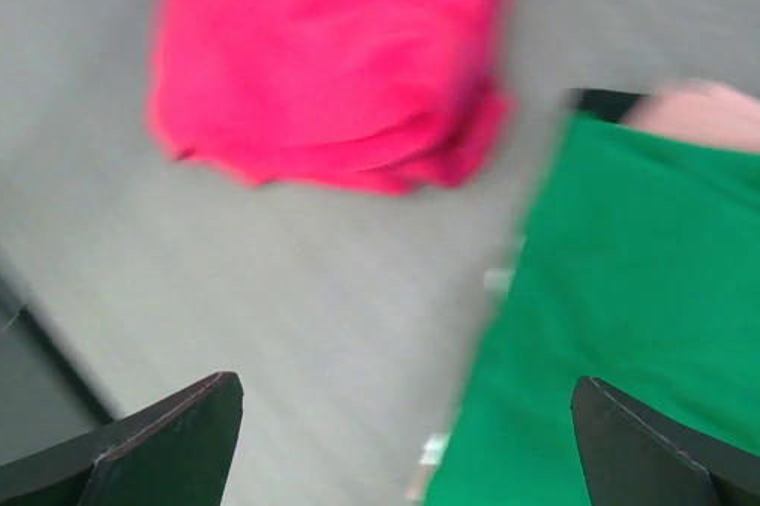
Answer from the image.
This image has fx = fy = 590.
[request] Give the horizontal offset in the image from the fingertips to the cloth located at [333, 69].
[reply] Left by 36 millimeters
